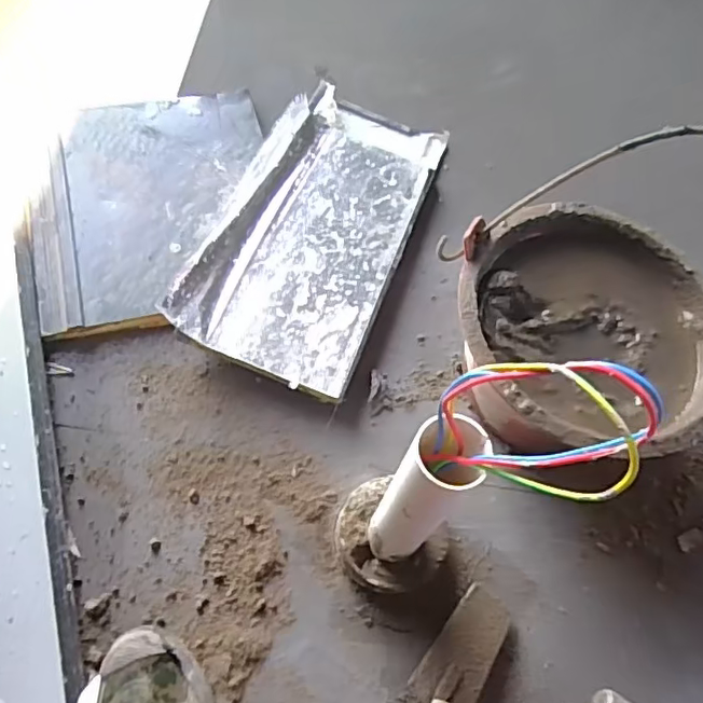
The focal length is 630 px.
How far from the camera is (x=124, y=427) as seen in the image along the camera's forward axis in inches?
28.13

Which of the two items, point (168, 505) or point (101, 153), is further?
point (101, 153)

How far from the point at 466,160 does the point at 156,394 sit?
0.548 meters

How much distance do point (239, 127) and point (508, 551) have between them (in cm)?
65.8

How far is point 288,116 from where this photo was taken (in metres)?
0.856

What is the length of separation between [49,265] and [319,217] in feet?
1.112

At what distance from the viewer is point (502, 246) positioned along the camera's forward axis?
68.2cm

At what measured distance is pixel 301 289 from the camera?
768 mm

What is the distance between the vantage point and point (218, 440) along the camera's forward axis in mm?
716

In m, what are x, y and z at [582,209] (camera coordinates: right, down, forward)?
(0.259, -0.159, 0.707)

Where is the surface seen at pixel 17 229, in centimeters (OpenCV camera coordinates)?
(-41.9, -15.4, 79.2)

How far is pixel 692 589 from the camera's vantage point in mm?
690

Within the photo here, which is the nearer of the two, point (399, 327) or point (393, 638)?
point (393, 638)

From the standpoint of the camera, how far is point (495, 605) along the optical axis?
0.633 meters

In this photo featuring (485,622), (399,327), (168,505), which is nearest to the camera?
(485,622)

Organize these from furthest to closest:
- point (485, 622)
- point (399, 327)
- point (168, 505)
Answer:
point (399, 327) → point (168, 505) → point (485, 622)

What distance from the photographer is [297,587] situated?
0.657 metres

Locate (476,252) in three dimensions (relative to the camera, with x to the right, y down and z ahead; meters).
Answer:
(0.131, -0.103, 0.660)

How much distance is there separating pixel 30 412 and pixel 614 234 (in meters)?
0.676

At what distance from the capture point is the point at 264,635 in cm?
63.2

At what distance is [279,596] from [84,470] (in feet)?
0.834

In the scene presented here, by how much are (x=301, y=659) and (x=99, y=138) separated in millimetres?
706

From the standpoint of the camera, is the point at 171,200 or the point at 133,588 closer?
the point at 133,588
